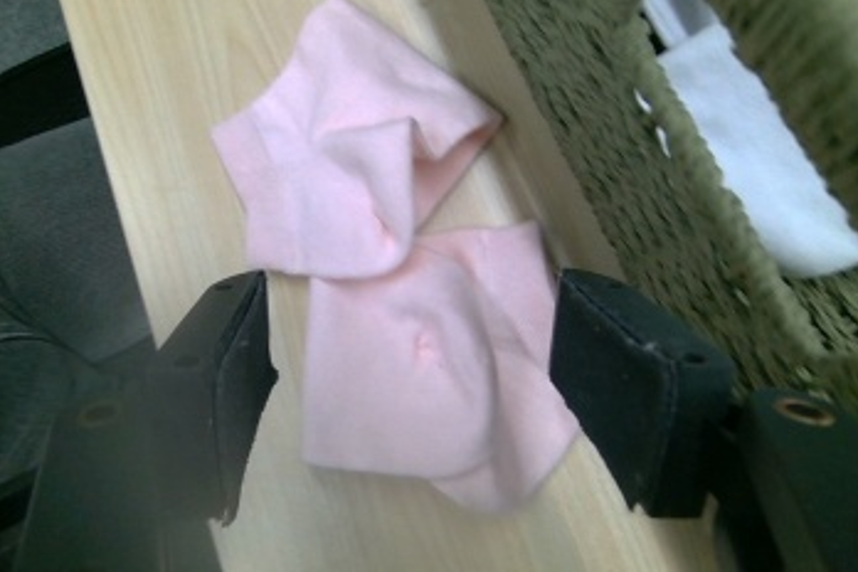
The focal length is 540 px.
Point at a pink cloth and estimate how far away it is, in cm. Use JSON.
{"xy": [435, 405], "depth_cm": 19.0}
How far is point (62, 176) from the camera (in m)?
0.333
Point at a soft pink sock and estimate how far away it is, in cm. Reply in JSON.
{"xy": [351, 146], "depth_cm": 20.8}
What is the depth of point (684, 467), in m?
0.071
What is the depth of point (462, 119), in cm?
20.0
